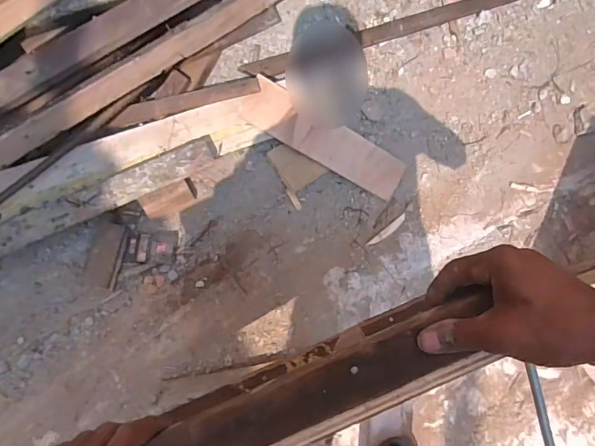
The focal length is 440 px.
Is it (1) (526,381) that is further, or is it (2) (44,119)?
(1) (526,381)

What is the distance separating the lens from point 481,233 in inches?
40.95

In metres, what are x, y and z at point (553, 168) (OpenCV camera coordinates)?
(0.658, -0.142, 1.077)

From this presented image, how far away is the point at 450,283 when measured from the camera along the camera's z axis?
0.352 m

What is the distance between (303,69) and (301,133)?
13.7cm

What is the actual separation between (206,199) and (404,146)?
0.494 meters

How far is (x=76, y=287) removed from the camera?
0.965m

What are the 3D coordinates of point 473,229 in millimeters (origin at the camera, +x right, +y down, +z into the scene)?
(434, 15, 1043)

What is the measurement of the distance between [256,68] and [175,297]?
54.1 centimetres

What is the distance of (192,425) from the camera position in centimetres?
35.7

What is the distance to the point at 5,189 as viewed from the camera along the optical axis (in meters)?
0.889

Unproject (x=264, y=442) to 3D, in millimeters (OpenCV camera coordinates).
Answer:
(-25, 174, 351)

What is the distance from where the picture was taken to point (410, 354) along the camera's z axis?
0.344 metres

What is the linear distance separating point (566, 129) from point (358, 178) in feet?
1.863

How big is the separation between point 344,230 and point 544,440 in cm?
66.9

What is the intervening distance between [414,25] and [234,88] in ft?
1.536

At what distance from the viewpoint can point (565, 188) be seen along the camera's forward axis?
1.068 m

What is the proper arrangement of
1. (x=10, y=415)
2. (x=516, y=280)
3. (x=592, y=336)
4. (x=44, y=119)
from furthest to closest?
(x=10, y=415) → (x=44, y=119) → (x=516, y=280) → (x=592, y=336)

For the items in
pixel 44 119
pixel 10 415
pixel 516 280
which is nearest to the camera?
pixel 516 280

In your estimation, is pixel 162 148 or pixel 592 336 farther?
pixel 162 148

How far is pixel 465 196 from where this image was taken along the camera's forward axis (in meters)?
1.053

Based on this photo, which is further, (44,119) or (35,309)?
(35,309)

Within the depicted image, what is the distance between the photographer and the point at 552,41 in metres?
1.101
